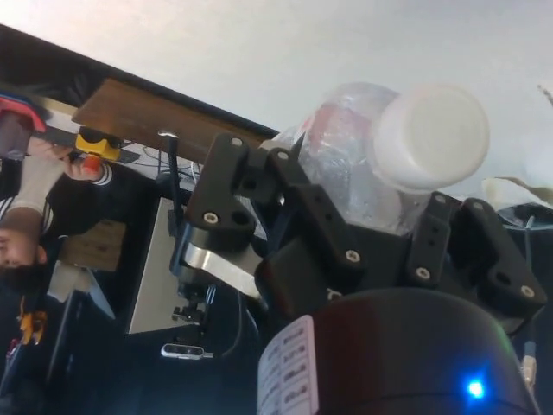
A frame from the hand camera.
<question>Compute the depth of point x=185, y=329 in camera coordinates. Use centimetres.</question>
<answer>113 centimetres</answer>
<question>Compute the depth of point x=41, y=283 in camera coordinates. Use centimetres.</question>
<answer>183 centimetres</answer>
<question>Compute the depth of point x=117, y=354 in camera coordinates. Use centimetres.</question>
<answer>317 centimetres</answer>
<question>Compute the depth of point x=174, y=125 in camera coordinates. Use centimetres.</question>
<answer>99 centimetres</answer>
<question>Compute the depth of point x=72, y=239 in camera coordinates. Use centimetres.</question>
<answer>329 centimetres</answer>
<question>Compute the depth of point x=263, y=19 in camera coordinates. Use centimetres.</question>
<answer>44 centimetres</answer>
